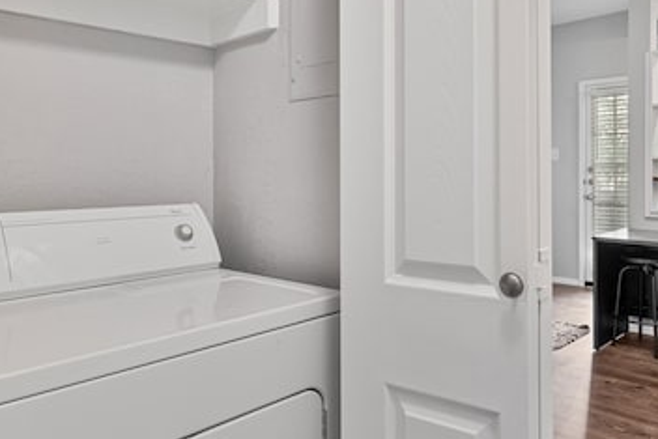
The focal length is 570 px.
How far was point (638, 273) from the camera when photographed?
387cm

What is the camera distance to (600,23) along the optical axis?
5278mm

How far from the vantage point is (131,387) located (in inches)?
39.8

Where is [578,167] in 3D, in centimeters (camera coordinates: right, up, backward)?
(259, 54, -560)

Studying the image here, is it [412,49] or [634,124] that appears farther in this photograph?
[634,124]

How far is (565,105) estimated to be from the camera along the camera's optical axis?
5.64 metres

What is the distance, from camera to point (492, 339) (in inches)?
40.0

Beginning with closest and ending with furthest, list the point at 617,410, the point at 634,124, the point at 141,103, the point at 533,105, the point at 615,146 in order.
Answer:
the point at 533,105
the point at 141,103
the point at 617,410
the point at 634,124
the point at 615,146

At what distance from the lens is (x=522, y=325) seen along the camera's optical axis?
3.21ft

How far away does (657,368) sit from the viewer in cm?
318

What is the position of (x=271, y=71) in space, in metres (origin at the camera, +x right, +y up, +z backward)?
(-0.15, 0.42, -1.61)

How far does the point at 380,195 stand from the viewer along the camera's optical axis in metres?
1.15

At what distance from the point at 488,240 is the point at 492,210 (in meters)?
0.05

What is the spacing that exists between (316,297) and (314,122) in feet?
1.52

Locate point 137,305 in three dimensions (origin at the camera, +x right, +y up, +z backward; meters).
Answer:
(-0.39, -0.17, -1.28)

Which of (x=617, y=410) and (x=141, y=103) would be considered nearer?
(x=141, y=103)

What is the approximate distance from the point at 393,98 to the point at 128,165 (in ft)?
2.98

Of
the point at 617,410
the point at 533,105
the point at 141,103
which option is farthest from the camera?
the point at 617,410

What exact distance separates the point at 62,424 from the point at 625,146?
559cm

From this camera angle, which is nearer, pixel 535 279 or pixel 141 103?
pixel 535 279

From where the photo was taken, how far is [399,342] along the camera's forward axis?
1.16 m

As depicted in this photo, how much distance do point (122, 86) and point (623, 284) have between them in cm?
356

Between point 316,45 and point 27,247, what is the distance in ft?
2.64
